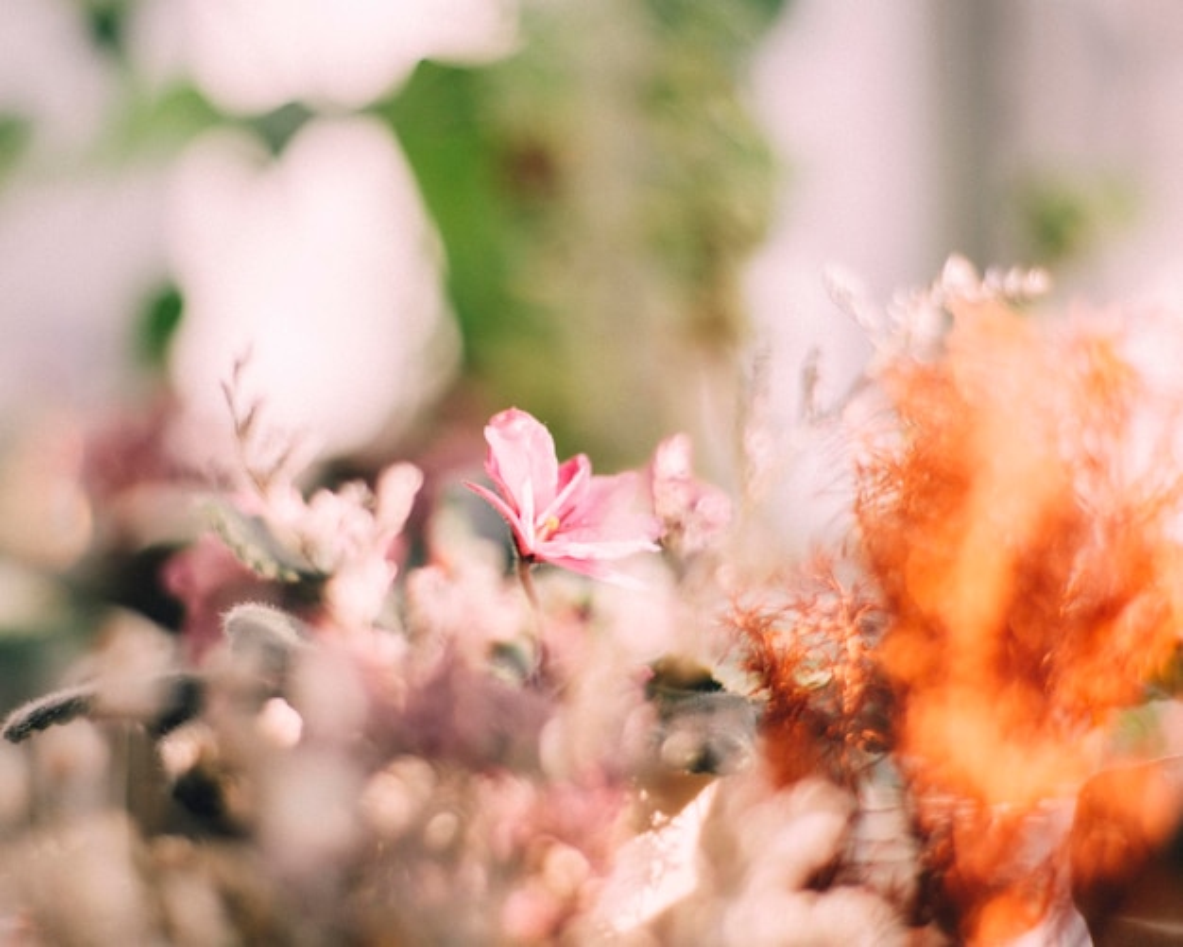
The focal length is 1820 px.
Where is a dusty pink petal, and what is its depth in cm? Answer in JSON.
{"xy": [522, 460], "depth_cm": 27.2}
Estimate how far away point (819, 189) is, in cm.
38.4
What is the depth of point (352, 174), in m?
0.323
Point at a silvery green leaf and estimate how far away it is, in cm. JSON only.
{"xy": [259, 545], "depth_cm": 26.8}
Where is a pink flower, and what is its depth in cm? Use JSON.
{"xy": [562, 501], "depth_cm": 27.5}
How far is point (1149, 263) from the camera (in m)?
0.409
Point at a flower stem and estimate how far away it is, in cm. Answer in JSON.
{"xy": [533, 607], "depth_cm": 26.8}
